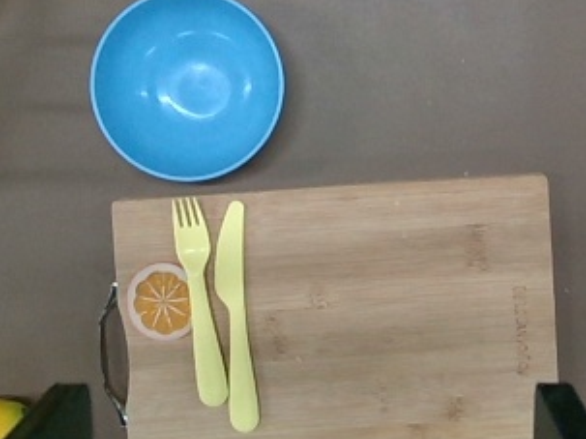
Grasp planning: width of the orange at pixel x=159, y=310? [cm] 4.6
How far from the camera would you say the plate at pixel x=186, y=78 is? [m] 0.566
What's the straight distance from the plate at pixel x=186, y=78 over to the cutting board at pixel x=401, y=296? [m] 0.231
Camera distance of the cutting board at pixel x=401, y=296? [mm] 567
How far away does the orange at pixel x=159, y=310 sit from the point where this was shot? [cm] 56.3
